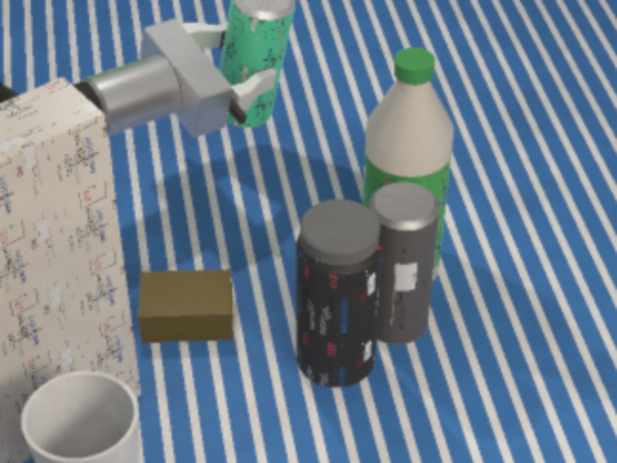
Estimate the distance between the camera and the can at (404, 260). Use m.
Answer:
roughly 0.988 m
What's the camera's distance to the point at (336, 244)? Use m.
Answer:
roughly 0.926 m
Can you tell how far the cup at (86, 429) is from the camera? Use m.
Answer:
roughly 0.915 m
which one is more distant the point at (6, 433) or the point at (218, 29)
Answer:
the point at (218, 29)
